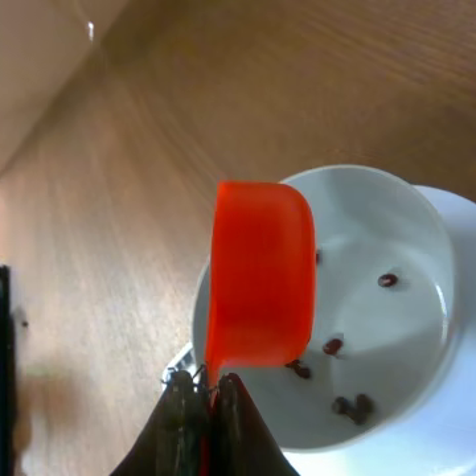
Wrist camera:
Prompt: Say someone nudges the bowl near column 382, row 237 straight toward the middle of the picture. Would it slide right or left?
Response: left

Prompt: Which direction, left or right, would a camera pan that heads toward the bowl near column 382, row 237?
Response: right

